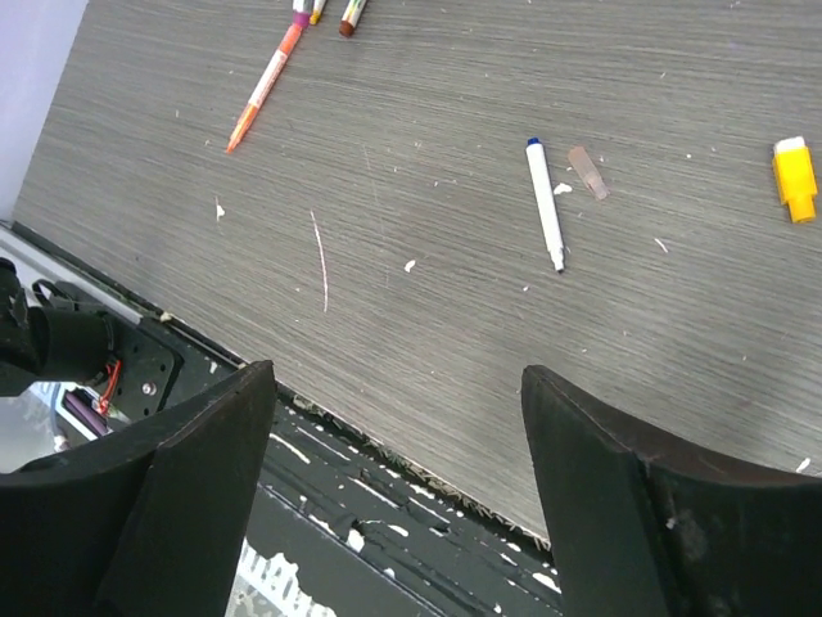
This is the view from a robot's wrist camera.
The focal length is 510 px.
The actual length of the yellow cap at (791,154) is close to 0.042 meters.
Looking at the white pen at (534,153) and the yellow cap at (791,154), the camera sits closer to the yellow cap.
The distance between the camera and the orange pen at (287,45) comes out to 0.407 meters.
